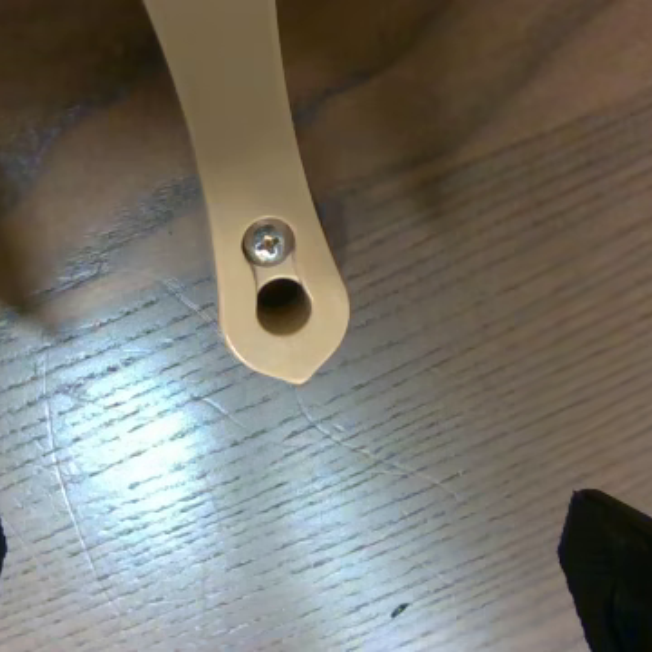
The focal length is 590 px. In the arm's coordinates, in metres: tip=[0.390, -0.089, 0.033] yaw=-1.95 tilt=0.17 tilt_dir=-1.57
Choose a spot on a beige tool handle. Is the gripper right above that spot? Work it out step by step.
Beige tool handle: at (285, 308)
Where the gripper would land: (247, 407)
Offset right in the image ≈ 0.006 m
Offset up in the image ≈ 0.028 m
Image right, in the arm's axes = (cos(yaw), sin(yaw)) = (cos(-1.95), sin(-1.95)) = (-0.370, -0.929)
Image up, in the arm's axes = (-sin(yaw), cos(yaw)) = (0.929, -0.370)
Move = offset right × image right + offset up × image up = 0.006 × (-0.370, -0.929) + 0.028 × (0.929, -0.370) = (0.024, -0.016) m
Target = tip + move = (0.390, -0.089) + (0.024, -0.016) = (0.414, -0.105) m
Length of the move = √(0.024² + (-0.016)²) = 0.029 m
Lined up (within 0.02 m)? 0.029 ≥ 0.02, so no
